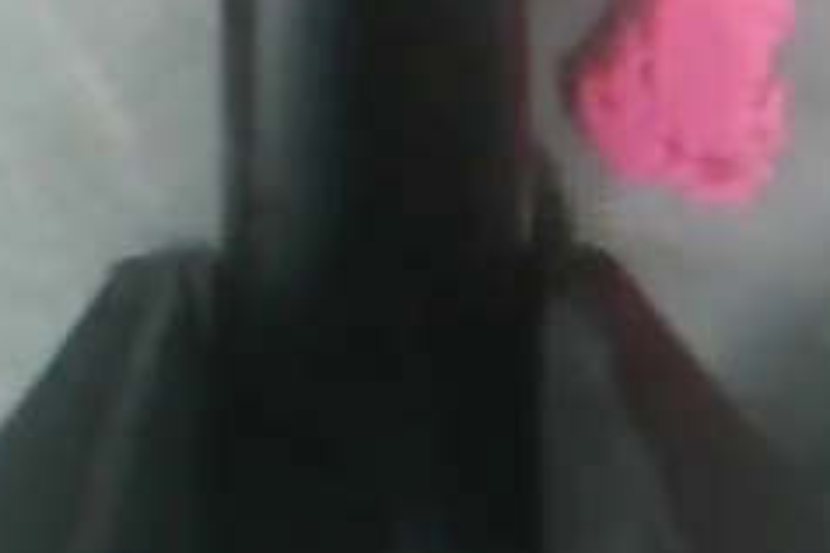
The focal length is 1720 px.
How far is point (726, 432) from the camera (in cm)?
9.4
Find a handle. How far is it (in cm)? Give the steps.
Pixel: (372, 407)
Endpoints: (229, 26), (520, 26)
Apparent size = 520 - 229 = 291 px
Real size: about 1.8 cm
Depth = focal length * real size / apparent size = 1720 * 1.8 / 291 = 10.6 cm
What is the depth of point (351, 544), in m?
0.104
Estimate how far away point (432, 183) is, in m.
0.103
